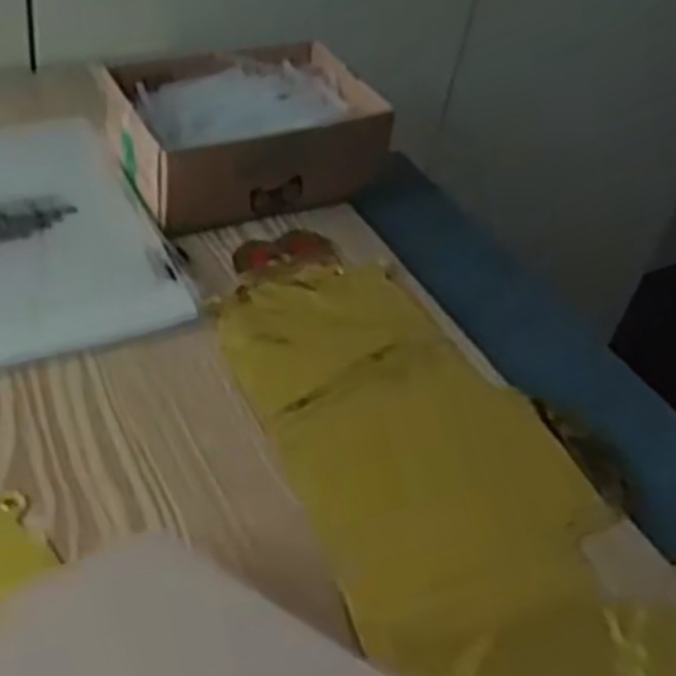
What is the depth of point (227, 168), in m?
0.68
